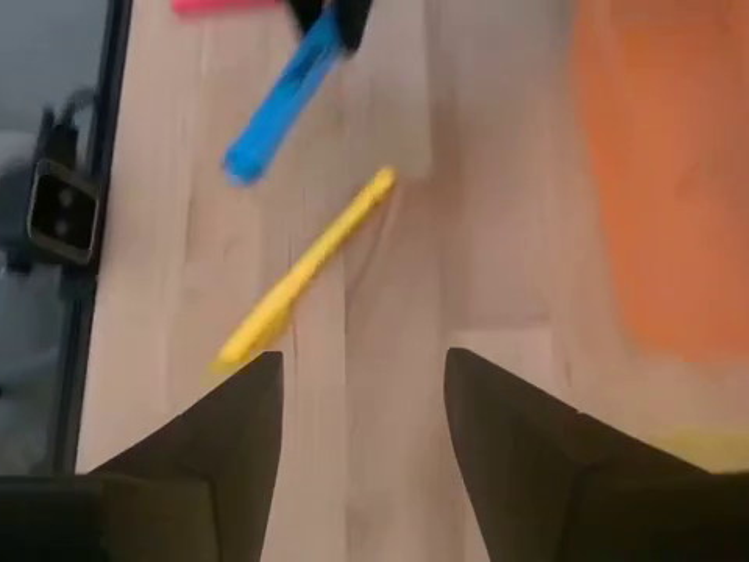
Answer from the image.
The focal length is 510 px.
Q: Where do I need to move, side to side and up and down, to be pointing at the blue marker?
A: right: 4.0 cm and down: 3.2 cm
B: left: 4.0 cm and down: 3.2 cm
C: left: 4.0 cm and up: 3.2 cm
D: right: 4.0 cm and up: 3.2 cm
A: C
Q: Would the gripper still be short of the blue marker after advancing 20 cm in the direction it points?
A: No
B: Yes
A: A
